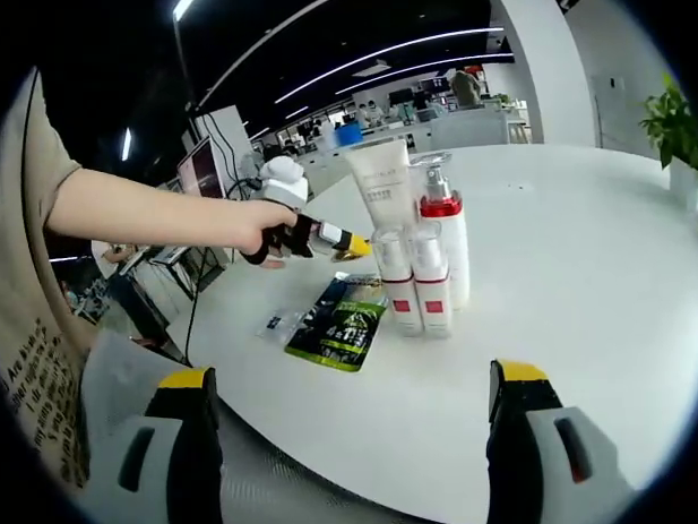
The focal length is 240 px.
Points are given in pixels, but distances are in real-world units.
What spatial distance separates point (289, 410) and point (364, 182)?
0.800 ft

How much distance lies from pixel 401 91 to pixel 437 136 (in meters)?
4.39

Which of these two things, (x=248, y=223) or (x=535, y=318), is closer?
(x=535, y=318)

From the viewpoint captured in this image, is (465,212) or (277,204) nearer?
(277,204)

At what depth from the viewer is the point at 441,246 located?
0.18m

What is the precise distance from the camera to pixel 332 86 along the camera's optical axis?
4.32 metres

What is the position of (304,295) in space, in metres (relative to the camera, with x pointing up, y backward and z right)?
(-0.055, -0.378, -0.071)

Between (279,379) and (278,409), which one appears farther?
(279,379)

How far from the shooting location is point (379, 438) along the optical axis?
6.32 inches

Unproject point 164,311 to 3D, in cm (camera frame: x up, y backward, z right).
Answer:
(-39.6, -144.9, -146.9)

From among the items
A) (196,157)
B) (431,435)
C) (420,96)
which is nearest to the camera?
(431,435)

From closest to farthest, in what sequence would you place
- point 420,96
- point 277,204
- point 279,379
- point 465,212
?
point 279,379 → point 277,204 → point 465,212 → point 420,96

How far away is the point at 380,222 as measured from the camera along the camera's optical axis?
0.760 feet

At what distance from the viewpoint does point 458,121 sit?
962 mm

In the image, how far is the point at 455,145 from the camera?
1022mm

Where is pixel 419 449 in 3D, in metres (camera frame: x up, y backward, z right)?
(-0.151, -0.140, 0.055)

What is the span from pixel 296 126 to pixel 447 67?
3.64 meters

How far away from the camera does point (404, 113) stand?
4.25m

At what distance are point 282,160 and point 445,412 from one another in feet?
1.13

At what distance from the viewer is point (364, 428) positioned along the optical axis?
0.17 m

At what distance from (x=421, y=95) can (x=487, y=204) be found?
474.6 centimetres

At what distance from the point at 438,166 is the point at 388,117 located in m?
5.42

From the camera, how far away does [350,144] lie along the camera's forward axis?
2.61 metres
